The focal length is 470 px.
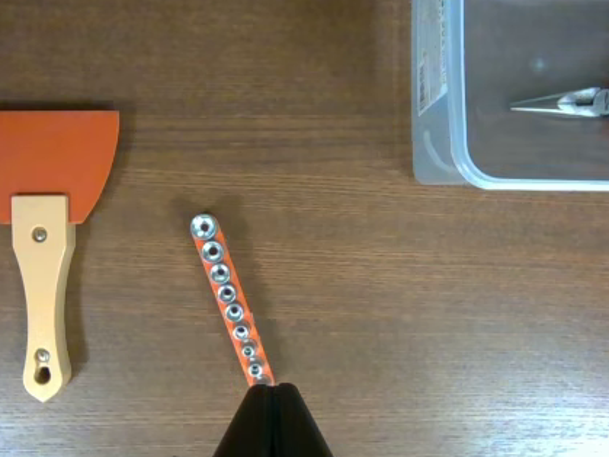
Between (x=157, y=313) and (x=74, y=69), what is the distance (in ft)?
0.554

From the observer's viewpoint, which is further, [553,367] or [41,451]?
[553,367]

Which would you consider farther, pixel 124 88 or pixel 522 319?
pixel 522 319

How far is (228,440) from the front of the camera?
0.069 metres

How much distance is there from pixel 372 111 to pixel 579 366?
0.223 m

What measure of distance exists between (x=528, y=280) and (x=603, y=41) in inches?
6.68

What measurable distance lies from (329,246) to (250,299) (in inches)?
2.45

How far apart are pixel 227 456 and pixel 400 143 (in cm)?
28.1

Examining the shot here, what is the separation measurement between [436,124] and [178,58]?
172 mm

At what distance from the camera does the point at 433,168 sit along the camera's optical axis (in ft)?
0.951

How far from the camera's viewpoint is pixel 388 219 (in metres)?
0.318

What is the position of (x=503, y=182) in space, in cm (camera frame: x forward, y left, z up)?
(22.4, -9.2, 2.1)

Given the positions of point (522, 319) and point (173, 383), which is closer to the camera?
point (173, 383)

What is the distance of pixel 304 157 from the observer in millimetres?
314

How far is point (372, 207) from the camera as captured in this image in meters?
0.318

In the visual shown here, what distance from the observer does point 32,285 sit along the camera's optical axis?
0.927ft

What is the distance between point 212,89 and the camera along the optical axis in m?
0.310

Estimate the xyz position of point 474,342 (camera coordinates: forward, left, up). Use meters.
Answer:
(0.322, -0.114, -0.077)

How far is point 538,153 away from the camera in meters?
0.327

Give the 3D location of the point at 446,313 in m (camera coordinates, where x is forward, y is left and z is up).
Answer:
(0.321, -0.095, -0.057)

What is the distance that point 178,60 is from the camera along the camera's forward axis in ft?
1.010
